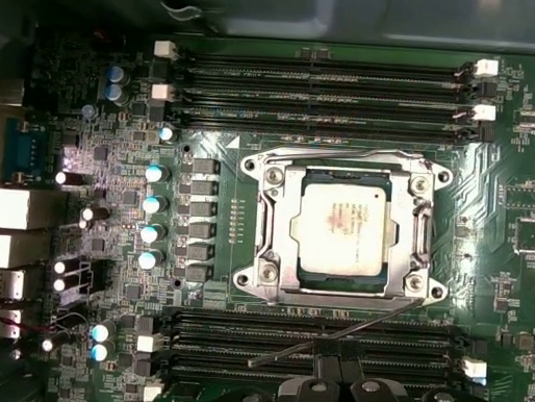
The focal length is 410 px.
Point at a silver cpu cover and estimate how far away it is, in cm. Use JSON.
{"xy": [345, 216], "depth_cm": 19.3}
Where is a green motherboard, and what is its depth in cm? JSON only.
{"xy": [532, 231], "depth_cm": 19.9}
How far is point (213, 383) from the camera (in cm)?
19.3
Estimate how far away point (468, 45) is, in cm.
19.7
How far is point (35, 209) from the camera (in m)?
0.179
